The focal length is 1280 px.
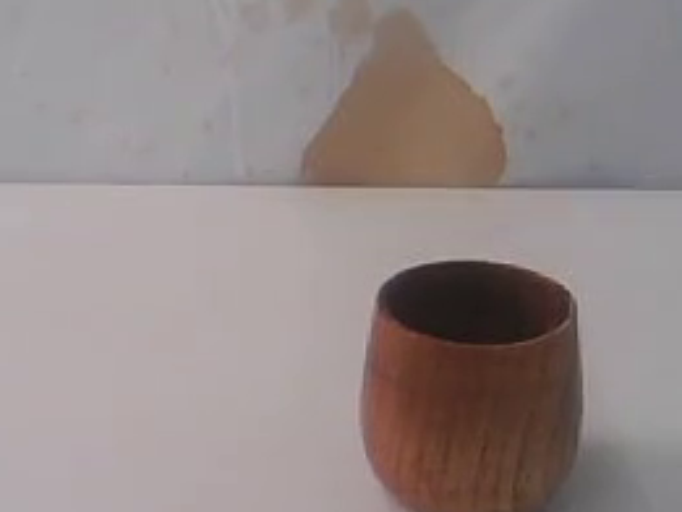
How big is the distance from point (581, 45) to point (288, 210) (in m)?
0.177

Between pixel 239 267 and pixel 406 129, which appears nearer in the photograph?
pixel 239 267

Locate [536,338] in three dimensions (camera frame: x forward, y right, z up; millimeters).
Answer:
(422, 62, -27)

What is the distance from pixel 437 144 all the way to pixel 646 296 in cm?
15.9

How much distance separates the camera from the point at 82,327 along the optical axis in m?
0.588

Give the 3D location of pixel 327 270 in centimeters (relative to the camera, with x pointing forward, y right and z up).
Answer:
(64.9, -0.7, -0.7)

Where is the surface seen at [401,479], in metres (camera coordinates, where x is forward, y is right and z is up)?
(0.446, 0.020, -0.077)

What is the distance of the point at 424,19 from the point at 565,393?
12.47 inches

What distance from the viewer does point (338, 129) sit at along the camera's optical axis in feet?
2.389

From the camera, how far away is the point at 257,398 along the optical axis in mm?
535

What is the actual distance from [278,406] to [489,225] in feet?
0.713

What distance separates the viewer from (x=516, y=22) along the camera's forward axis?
2.306 ft

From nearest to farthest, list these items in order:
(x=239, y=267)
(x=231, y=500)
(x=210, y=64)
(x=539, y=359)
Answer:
(x=539, y=359) < (x=231, y=500) < (x=239, y=267) < (x=210, y=64)

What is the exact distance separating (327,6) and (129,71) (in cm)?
11.6

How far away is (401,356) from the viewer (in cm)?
42.7

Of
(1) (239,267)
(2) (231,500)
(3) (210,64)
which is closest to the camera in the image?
(2) (231,500)

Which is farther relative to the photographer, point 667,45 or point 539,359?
point 667,45

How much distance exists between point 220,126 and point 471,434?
0.346m

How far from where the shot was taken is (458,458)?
432mm

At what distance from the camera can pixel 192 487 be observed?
0.476 m

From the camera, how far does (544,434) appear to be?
0.436m

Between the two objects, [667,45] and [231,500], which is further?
[667,45]

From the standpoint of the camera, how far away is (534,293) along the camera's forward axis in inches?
18.19
